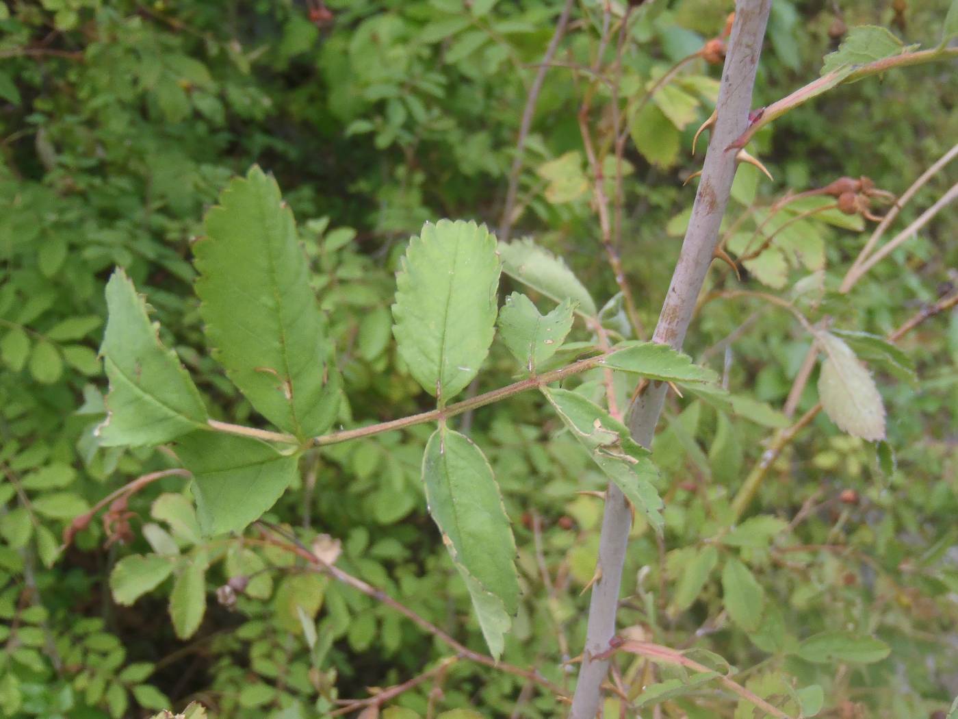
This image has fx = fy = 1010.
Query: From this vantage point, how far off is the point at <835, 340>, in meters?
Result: Roughly 0.199 meters.
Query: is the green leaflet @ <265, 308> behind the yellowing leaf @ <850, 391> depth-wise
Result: nope
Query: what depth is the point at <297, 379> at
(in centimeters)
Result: It's about 14.5 centimeters away.
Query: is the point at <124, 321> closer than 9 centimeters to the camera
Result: nope
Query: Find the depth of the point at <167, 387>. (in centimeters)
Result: 13.9 centimeters or so.
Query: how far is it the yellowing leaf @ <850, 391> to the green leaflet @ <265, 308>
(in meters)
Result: roughly 0.115 meters
